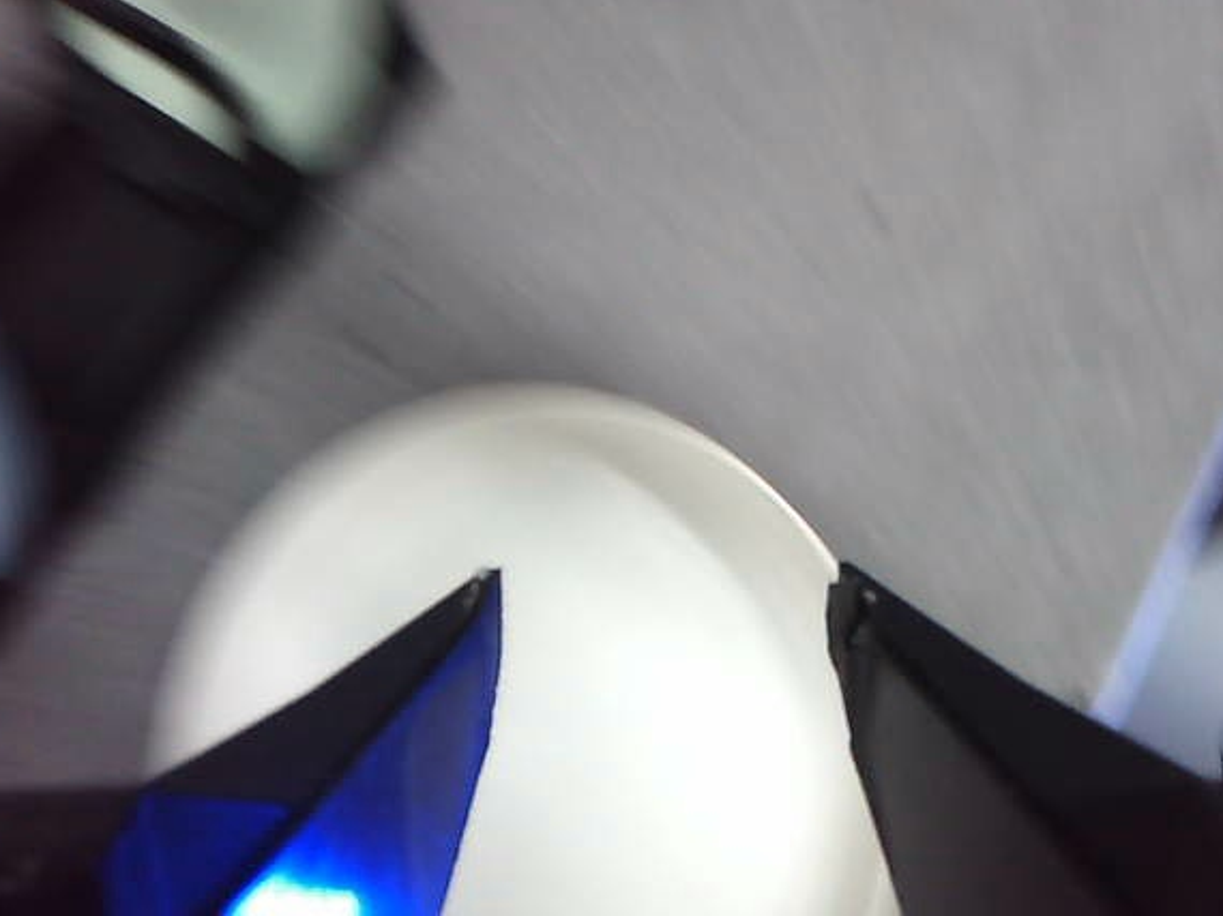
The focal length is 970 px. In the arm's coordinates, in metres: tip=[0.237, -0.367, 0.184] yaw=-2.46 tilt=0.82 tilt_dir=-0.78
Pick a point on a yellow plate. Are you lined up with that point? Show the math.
Yellow plate: pixel (543, 509)
Going straight down, the gripper lands at: (739, 749)
Offset right in the picture ≈ -0.060 m
Offset up in the picture ≈ 0.075 m
Picture right, in the arm's axes = (cos(yaw), sin(yaw)) = (cos(-2.46), sin(-2.46)) = (-0.777, -0.630)
Picture up, in the arm's axes = (-sin(yaw), cos(yaw)) = (0.630, -0.777)
Move = offset right × picture right + offset up × picture up = -0.060 × (-0.777, -0.630) + 0.075 × (0.630, -0.777) = (0.094, -0.020) m
Goal = tip + move = (0.237, -0.367) + (0.094, -0.020) = (0.331, -0.387) m
Distance to move = √(0.094² + (-0.020)²) = 0.096 m
Lined up (within 0.02 m)? 0.096 ≥ 0.02, so no
